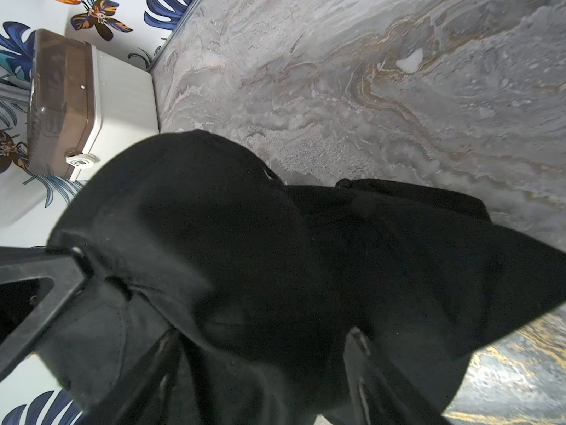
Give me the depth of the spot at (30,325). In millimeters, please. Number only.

102

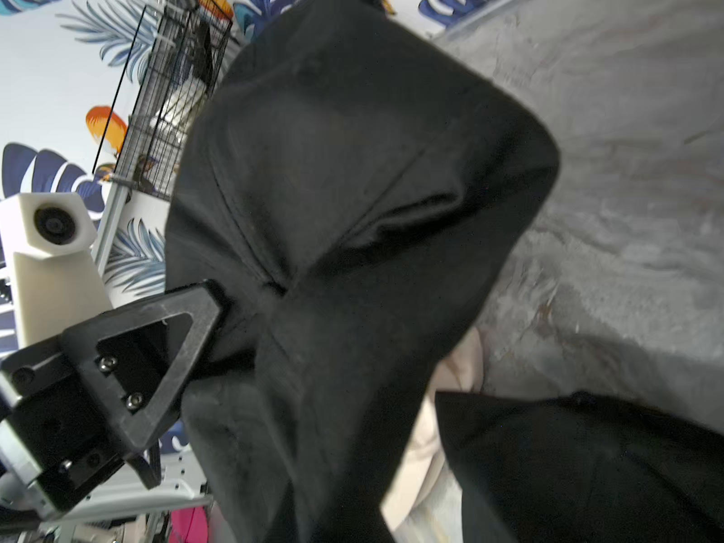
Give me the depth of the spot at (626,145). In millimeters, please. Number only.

299

